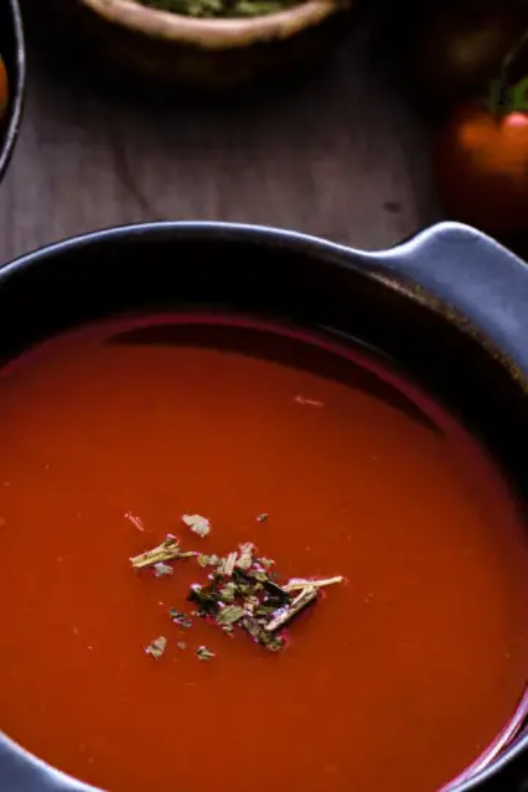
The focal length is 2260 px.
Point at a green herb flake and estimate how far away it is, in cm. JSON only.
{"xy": [159, 553], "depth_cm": 50.7}
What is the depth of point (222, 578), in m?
0.513
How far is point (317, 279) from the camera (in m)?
0.548
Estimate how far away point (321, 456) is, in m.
0.538
